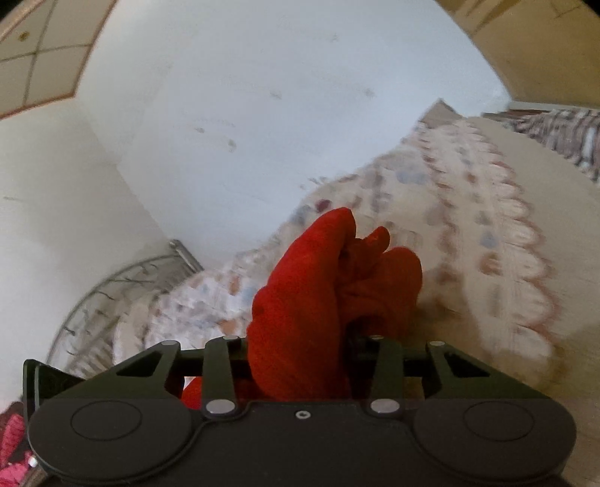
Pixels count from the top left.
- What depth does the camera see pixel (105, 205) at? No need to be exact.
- ~6 ft
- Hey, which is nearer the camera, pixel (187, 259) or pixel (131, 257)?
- pixel (131, 257)
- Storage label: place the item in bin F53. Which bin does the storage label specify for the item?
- Bin F53
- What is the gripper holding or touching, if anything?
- A soft red fabric item
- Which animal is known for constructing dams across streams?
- The beaver
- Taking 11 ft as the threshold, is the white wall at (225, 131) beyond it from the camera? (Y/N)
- N
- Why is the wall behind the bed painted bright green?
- The wall behind the bed is not bright green; it is white or very pale.
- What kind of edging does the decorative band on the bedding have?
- The decorative band has a scalloped edge.
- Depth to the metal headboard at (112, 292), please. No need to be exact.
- ~5 ft
